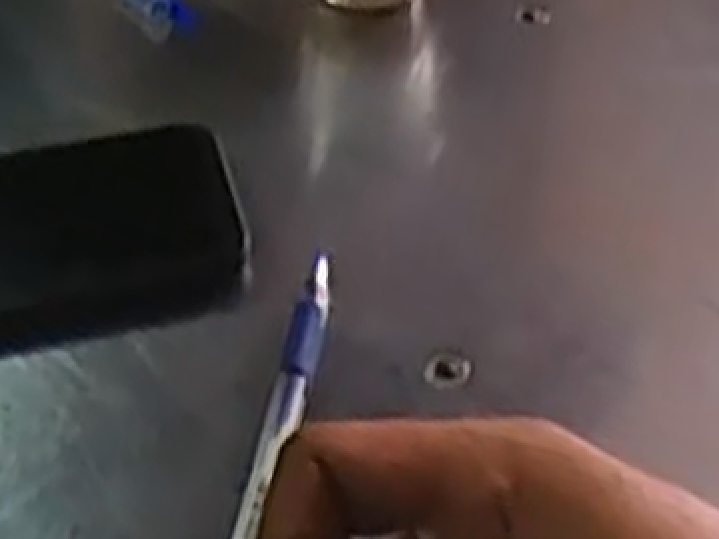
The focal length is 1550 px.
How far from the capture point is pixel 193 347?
1.735 feet

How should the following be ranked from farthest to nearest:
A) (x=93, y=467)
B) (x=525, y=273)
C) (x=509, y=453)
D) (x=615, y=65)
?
(x=615, y=65)
(x=525, y=273)
(x=93, y=467)
(x=509, y=453)

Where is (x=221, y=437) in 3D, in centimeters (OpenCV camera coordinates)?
(-4.5, 5.5, 50.5)

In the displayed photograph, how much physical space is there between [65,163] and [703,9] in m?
0.273

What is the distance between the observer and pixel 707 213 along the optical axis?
570 mm

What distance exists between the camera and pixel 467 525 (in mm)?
314

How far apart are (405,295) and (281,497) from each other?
0.234 metres

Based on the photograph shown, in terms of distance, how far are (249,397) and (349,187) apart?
10.4 cm

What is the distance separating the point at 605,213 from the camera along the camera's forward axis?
566 mm

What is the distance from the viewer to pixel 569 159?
1.927ft

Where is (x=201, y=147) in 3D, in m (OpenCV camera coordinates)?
(-0.059, -0.045, 0.578)

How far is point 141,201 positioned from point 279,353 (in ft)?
0.263

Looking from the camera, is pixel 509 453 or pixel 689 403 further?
pixel 689 403

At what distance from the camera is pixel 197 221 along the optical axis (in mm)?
553

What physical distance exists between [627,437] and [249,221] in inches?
6.11

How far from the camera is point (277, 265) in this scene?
0.551 meters

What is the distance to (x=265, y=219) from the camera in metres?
0.563

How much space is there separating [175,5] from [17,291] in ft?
0.528

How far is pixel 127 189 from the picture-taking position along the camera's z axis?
0.563m

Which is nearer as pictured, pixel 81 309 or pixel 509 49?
pixel 81 309

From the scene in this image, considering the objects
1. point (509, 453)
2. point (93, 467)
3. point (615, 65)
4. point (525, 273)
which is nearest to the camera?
point (509, 453)

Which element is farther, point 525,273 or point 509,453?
point 525,273

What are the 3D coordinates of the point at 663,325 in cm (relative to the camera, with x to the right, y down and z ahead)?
(10.5, 1.9, 53.6)
